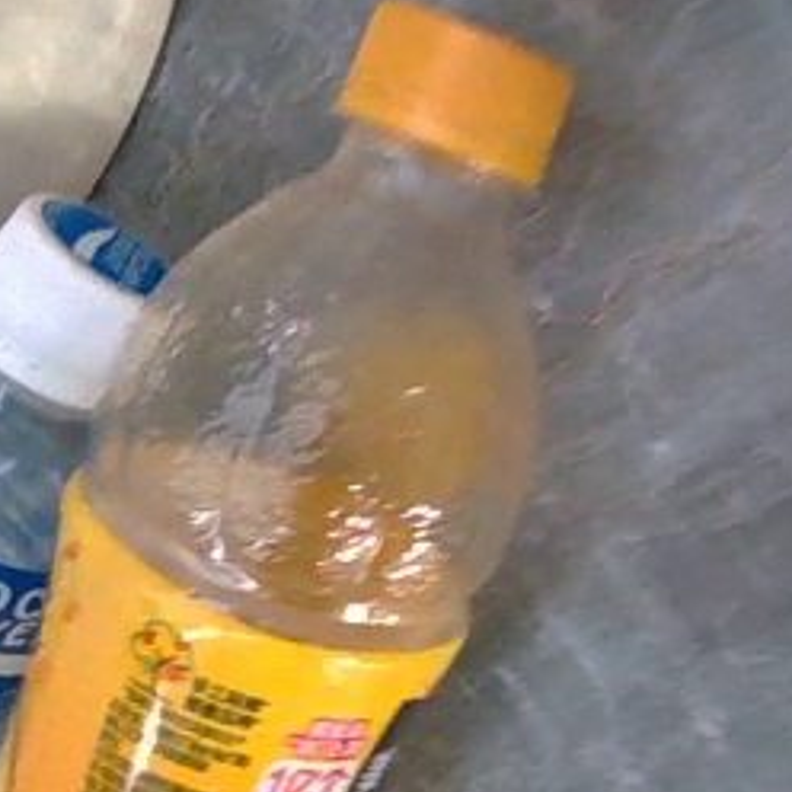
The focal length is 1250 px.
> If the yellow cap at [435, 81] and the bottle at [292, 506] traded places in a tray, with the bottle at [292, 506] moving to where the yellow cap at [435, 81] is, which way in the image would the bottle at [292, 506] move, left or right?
right
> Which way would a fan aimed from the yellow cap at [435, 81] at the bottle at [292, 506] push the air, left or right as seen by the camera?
left
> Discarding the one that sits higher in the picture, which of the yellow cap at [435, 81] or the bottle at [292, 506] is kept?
the bottle
